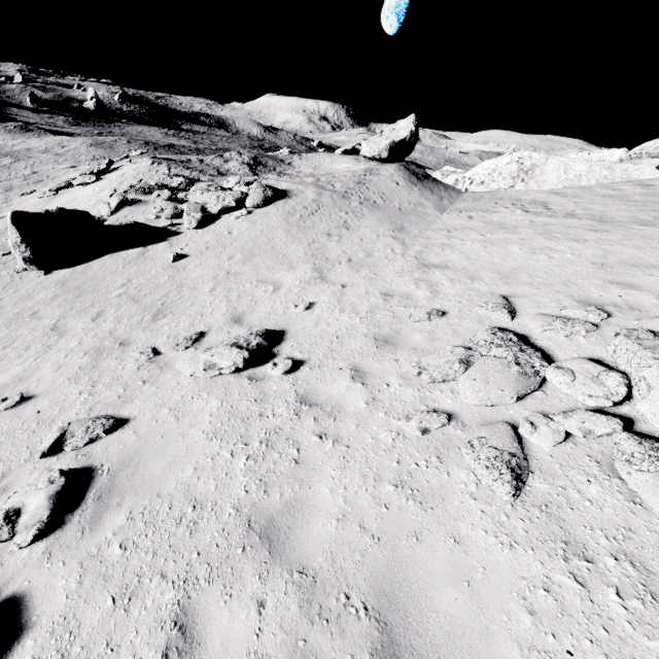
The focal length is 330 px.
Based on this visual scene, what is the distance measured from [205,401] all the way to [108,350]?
386cm

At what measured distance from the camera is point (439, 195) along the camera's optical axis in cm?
1759

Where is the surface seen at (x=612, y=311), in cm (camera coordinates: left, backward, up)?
(-544, -634, 35)

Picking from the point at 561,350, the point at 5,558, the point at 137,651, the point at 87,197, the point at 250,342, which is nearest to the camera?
the point at 137,651

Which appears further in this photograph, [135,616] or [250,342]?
[250,342]

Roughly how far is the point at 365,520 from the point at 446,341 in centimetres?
381

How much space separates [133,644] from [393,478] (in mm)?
3155

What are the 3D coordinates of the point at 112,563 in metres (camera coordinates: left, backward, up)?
(2.58, -3.92, -2.79)

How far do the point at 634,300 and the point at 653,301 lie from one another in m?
0.27

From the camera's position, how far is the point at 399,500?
3959 millimetres

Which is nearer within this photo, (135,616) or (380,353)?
(135,616)

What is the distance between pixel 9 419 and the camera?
6.46 m

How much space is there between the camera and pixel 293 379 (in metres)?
6.31

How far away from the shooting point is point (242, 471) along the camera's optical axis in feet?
15.5

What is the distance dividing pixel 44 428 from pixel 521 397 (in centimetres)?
827

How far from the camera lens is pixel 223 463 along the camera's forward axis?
4.90 metres

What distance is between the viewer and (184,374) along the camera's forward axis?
22.7 ft

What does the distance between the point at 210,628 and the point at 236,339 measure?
503 cm

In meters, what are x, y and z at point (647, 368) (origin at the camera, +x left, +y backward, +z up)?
(-4.23, -4.39, -0.51)

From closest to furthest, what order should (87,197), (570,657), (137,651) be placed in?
(570,657) → (137,651) → (87,197)

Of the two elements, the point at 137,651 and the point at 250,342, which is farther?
the point at 250,342

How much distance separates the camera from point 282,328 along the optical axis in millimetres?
7977

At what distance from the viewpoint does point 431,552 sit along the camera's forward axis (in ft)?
11.3
